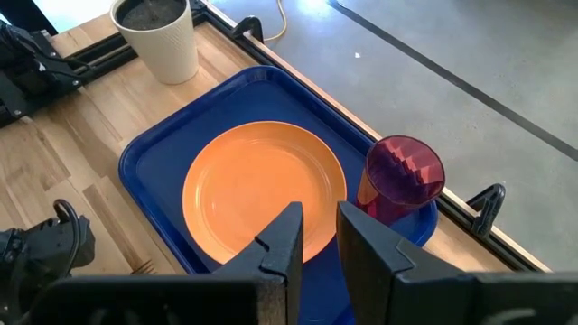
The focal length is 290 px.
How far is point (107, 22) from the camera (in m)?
0.680
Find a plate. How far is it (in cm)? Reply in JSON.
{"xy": [265, 166], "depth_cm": 49.9}
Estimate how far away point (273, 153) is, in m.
0.510
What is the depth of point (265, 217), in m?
0.457
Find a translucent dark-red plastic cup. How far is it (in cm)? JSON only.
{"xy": [402, 181], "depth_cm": 32.8}
